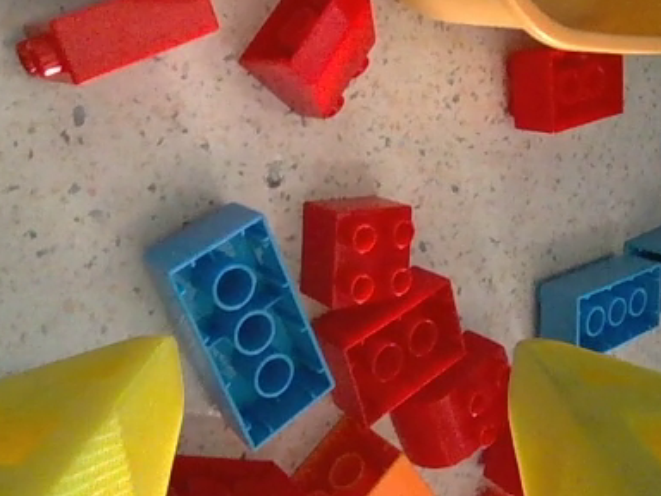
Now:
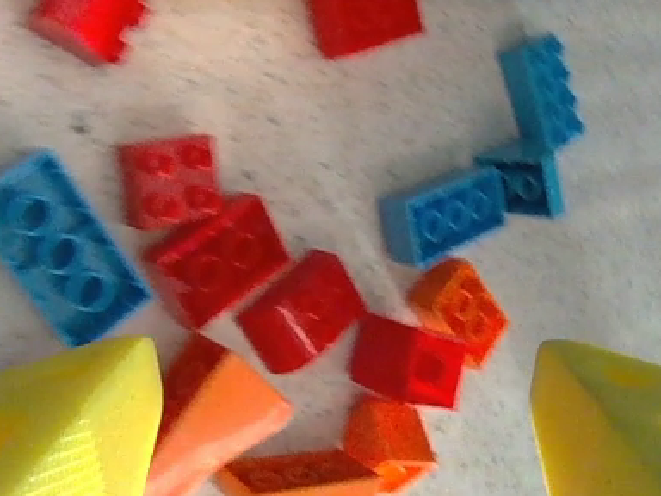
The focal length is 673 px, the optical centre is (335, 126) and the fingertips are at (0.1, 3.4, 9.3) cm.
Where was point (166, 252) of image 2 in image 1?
[349, 334]
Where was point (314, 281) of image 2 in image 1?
[479, 374]
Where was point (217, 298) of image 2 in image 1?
[391, 390]
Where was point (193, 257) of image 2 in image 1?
[375, 342]
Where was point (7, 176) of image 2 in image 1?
[208, 235]
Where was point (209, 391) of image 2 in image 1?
[376, 492]
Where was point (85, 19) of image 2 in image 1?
[321, 68]
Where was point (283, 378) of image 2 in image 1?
[434, 475]
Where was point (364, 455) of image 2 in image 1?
out of view
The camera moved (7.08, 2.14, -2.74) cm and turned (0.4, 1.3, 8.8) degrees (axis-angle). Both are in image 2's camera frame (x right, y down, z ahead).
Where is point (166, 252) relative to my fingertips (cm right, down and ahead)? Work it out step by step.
Match in image 1: (349, 334)
Lens distortion: small
Corrected for the turn = (349, 334) rotated by (-0.4, -1.3, -8.8) degrees = (366, 336)
Parallax in x = 366 - 166 = 200 px
Pixels from centre = 366 - 335 = 31 px
Depth = (focal length * move right - pixels from centre * move ahead) / parallax = (673 * 7.08 - 31 * (-2.74)) / 200 = (4764.84 - (-84.94)) / 200 = 4849.78 / 200 = 24.2 cm
Right of the camera = (x - centre x) * depth / focal length = (166 - 335) * 24.2 / 673 = -6.1 cm
Down from the camera = (y - centre y) * depth / focal length = (252 - 126) * 24.2 / 673 = 4.5 cm
From the fingertips = (right, down, depth) - fingertips = (-6.1, 4.5, 24.2) - (0.1, 3.4, 9.3) = (-6.2, 1.1, 14.9) cm
Between the fingers? no
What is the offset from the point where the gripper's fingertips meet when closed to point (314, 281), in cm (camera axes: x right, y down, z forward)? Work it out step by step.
Match in image 1: (479, 374)
Lens distortion: small
Corrected for the turn = (479, 374) rotated by (-0.4, -1.3, -8.8) degrees = (500, 354)
Parallax in x = 500 - 314 = 186 px
Pixels from centre = 500 - 335 = 165 px
Depth = (focal length * move right - pixels from centre * move ahead) / parallax = (673 * 7.08 - 165 * (-2.74)) / 186 = (4764.84 - (-452.1)) / 186 = 5216.94 / 186 = 28.0 cm
Right of the camera = (x - centre x) * depth / focal length = (314 - 335) * 28.0 / 673 = -0.9 cm
Down from the camera = (y - centre y) * depth / focal length = (281 - 126) * 28.0 / 673 = 6.4 cm
From the fingertips = (right, down, depth) - fingertips = (-0.9, 6.4, 28.0) - (0.1, 3.4, 9.3) = (-1.0, 3.0, 18.7) cm
Between the fingers? no
